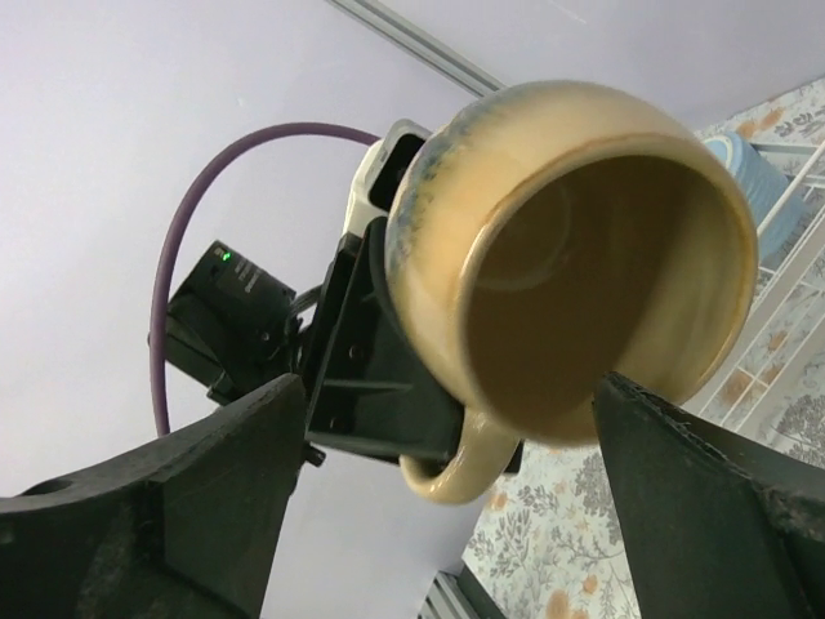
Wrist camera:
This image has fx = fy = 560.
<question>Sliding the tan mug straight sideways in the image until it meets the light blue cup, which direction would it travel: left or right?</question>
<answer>right</answer>
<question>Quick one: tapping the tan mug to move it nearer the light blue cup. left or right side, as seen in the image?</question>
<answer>left</answer>
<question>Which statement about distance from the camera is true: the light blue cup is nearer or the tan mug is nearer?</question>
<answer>the tan mug is nearer</answer>
